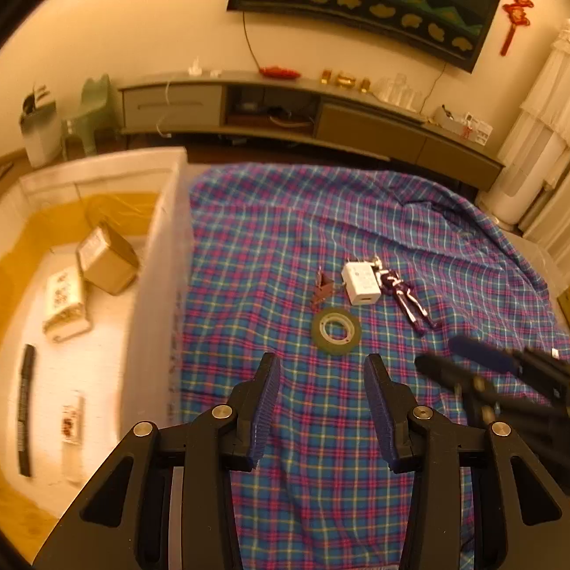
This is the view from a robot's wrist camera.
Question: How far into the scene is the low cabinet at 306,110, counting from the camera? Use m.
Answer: 1.33

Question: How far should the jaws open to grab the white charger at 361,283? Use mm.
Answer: 35

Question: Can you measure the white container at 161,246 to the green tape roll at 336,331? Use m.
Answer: 0.17

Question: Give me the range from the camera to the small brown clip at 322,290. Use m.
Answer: 0.25

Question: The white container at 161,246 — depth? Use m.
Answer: 0.14

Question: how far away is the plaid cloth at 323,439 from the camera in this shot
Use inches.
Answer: 8

